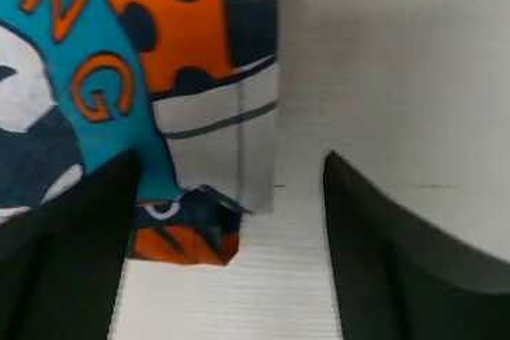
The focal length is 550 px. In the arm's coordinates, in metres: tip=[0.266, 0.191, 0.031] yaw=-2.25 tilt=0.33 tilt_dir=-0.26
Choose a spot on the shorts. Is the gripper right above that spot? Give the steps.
Shorts: pixel (188, 236)
Where the gripper would land: (228, 163)
Error right in the picture ≈ -0.010 m
Error up in the picture ≈ -0.024 m
Picture right, in the arm's axes = (cos(yaw), sin(yaw)) = (cos(-2.25), sin(-2.25)) = (-0.628, -0.778)
Picture up, in the arm's axes = (-sin(yaw), cos(yaw)) = (0.778, -0.628)
Move = error right × picture right + error up × picture up = -0.010 × (-0.628, -0.778) + (-0.024) × (0.778, -0.628) = (-0.012, 0.023) m
New position = tip + move = (0.266, 0.191) + (-0.012, 0.023) = (0.254, 0.214) m
Length of the move = √((-0.012)² + 0.023²) = 0.026 m
Lined up (within 0.02 m)? 0.026 ≥ 0.02, so no
